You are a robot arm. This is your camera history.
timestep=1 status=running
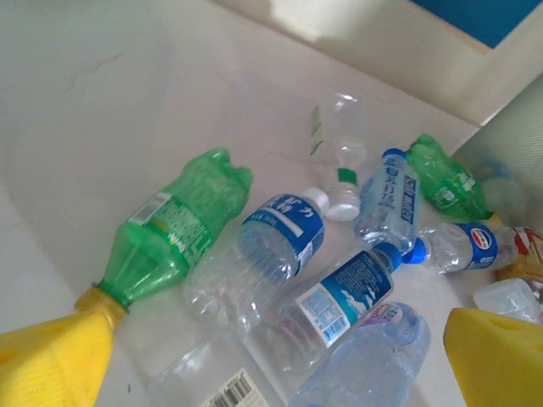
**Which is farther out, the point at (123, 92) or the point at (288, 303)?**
The point at (123, 92) is further away.

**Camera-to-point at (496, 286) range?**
It's roughly 365 millimeters from the lens.

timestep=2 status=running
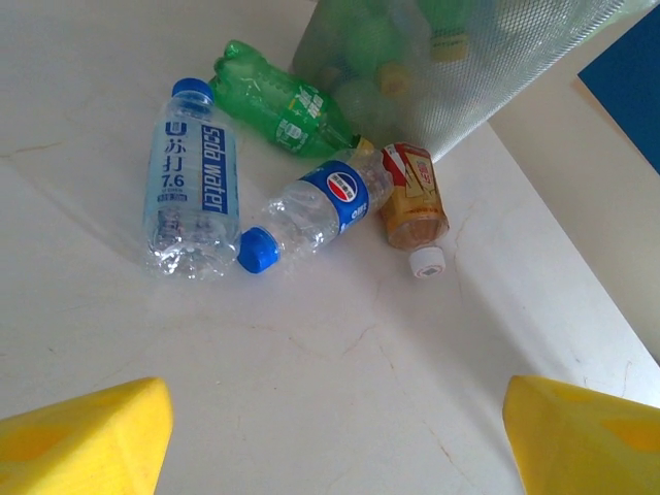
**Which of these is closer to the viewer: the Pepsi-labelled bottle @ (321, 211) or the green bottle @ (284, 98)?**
The Pepsi-labelled bottle is nearer.

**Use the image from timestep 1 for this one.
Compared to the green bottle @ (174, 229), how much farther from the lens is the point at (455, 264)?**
Around 139 millimeters, I think.

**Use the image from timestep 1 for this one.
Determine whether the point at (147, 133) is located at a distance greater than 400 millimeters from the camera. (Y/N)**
N

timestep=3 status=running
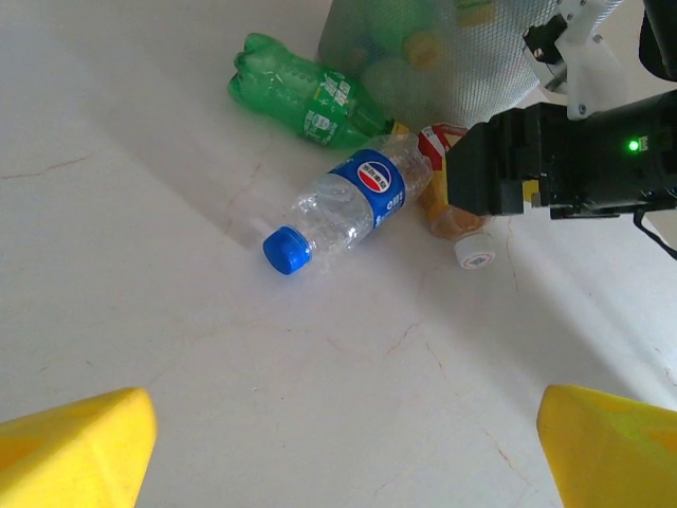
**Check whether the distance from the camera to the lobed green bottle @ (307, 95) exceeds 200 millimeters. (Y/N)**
Y

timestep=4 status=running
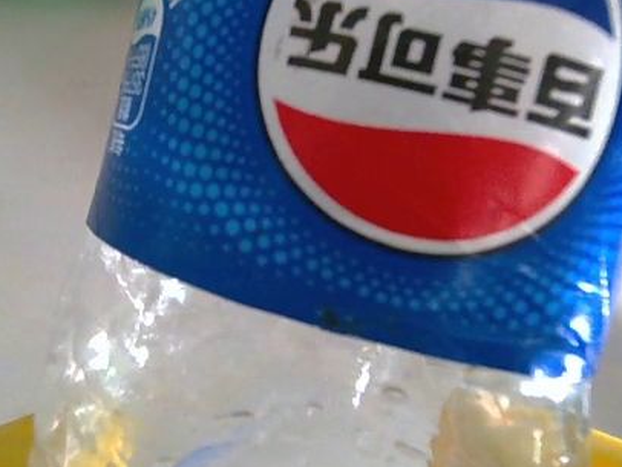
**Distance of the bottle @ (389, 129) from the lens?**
63 millimeters from the camera.

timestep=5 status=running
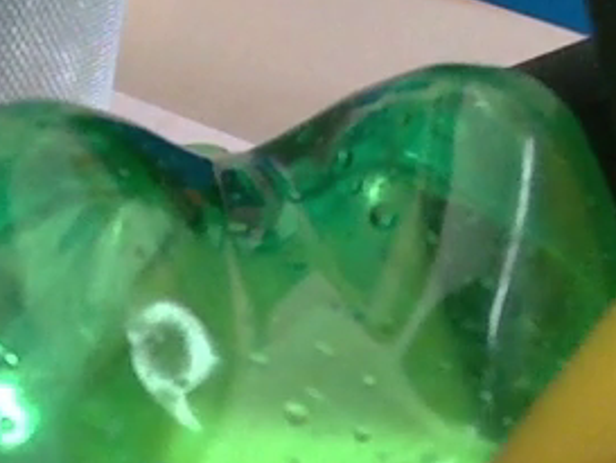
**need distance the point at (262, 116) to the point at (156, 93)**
It comes to 104 millimeters.

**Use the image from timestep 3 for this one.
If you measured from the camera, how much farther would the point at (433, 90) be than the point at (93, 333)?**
It's 135 millimeters deeper.

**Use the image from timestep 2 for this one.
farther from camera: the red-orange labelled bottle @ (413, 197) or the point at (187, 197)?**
The red-orange labelled bottle @ (413, 197) sits farther back.

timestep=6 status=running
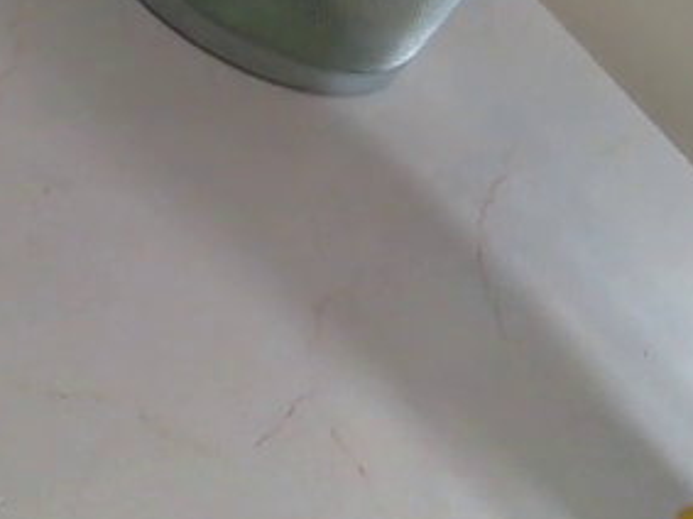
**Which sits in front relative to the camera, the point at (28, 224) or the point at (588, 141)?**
The point at (28, 224) is closer to the camera.

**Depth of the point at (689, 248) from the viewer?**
634 millimeters or so.

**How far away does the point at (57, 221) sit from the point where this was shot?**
Close to 367 millimeters.

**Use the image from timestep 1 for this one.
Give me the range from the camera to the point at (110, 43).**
Somewhere near 388 millimeters.

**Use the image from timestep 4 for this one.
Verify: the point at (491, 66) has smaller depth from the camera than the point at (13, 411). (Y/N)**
Y

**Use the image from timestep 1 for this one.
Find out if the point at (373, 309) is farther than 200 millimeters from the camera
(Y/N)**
Y

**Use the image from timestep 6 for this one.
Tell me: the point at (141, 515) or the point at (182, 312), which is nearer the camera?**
The closer one is the point at (141, 515).

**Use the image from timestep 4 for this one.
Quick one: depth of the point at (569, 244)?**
The point at (569, 244) sits about 65 millimeters away.

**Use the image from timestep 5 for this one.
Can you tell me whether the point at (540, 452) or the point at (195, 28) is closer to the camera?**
The point at (540, 452), by the look of it.

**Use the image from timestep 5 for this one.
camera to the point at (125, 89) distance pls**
794 millimeters.

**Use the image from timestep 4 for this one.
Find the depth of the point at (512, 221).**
Approximately 64 millimeters.

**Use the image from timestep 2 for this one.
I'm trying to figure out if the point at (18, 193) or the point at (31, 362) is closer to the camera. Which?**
The point at (31, 362) is nearer.

